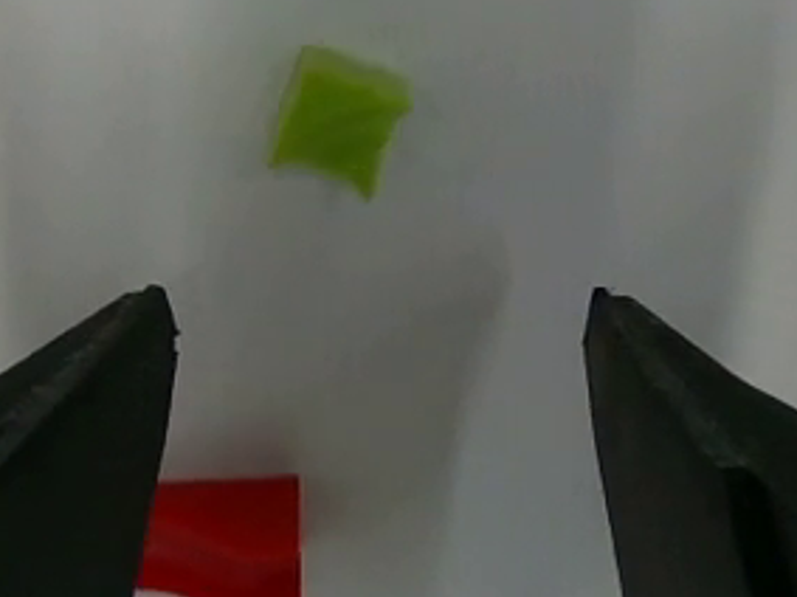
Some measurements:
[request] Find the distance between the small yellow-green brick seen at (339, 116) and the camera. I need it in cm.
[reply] Looks like 15.4 cm.
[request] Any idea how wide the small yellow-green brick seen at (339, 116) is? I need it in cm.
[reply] My estimate is 1.7 cm.
